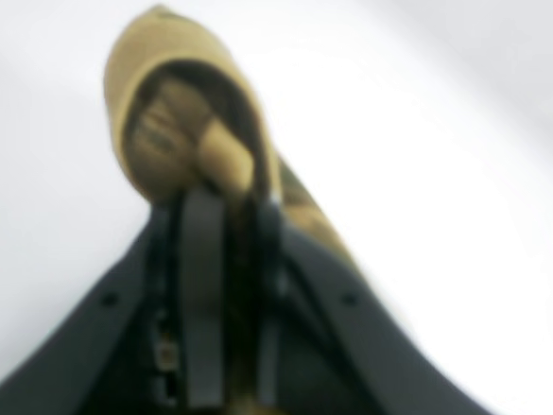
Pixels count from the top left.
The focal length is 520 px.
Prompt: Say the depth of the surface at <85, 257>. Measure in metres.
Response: Around 0.300 metres.

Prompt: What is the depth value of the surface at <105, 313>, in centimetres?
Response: Around 8.1 centimetres.

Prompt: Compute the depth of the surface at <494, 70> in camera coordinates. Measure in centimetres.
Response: Around 53.8 centimetres.

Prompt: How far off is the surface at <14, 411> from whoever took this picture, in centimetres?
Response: Around 5.9 centimetres.

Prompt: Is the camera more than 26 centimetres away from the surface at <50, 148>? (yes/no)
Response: Yes.

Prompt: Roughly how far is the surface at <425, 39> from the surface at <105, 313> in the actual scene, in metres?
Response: Around 0.528 metres.

